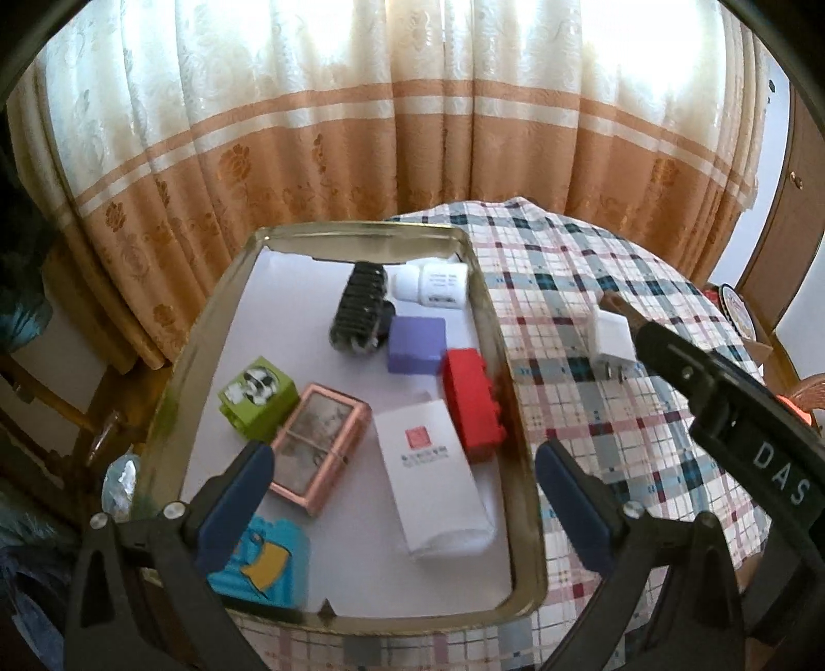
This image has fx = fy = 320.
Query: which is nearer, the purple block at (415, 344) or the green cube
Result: green cube
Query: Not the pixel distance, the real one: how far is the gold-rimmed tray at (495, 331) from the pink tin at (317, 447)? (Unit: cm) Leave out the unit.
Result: 12.3
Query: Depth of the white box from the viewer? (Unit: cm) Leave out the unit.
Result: 13.9
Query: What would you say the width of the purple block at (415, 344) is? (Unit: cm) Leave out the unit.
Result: 3.9
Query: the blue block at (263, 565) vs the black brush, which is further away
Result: black brush
